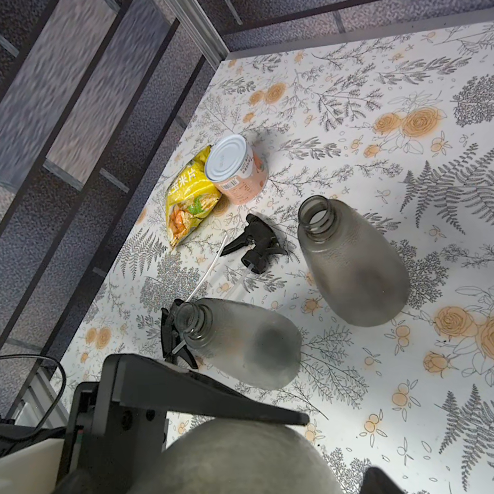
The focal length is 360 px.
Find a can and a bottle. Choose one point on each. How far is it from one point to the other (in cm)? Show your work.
Can: pixel (235, 170), depth ≈ 49.6 cm
Bottle: pixel (356, 265), depth ≈ 29.6 cm
Difference in the image plane ≈ 16.2 cm
Depth difference = 49.6 - 29.6 = 20.0 cm
Straight-line distance = √(difference in the image plane² + depth difference²) = √(16.2² + 20.0²) = 25.7 cm
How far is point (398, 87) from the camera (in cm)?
45.8
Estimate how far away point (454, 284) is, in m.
0.340
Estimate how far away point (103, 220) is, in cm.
73.4
